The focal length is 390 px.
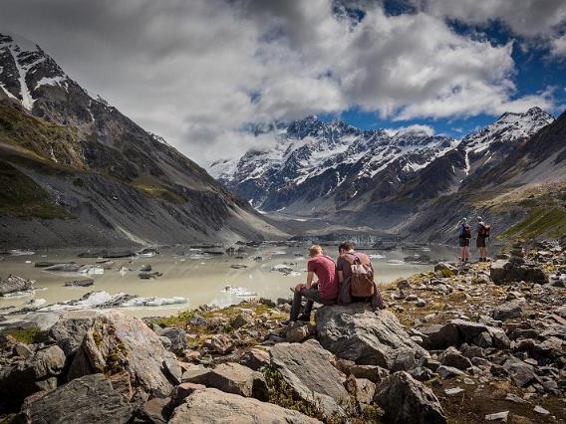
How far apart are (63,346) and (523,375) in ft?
35.5

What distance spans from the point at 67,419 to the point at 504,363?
974cm

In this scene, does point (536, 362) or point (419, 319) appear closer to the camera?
point (536, 362)

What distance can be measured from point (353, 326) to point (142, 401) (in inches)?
237

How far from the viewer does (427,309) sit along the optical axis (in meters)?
17.3

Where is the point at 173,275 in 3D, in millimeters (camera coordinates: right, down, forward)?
(-19155, 11197, 70113)

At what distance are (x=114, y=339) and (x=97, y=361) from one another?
0.70 metres

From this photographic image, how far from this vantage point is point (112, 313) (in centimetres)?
976

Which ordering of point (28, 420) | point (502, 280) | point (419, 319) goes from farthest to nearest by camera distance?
point (502, 280)
point (419, 319)
point (28, 420)

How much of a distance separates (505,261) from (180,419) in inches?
963

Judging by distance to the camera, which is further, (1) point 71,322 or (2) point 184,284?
(2) point 184,284

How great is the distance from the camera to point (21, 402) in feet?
27.4

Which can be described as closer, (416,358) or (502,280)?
(416,358)

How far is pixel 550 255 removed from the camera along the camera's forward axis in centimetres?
2807

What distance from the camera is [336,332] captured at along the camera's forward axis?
37.4 ft

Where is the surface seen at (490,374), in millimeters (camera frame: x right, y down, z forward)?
(5074, 3986, 9485)

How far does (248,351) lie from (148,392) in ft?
7.84

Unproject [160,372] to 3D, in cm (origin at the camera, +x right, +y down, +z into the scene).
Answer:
(-274, 363, 898)

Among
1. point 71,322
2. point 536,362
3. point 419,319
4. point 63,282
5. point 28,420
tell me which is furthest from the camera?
point 63,282

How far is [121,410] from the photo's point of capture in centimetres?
725

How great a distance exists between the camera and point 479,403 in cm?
823

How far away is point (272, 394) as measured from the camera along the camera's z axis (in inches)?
301

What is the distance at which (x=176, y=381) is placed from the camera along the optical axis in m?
8.88
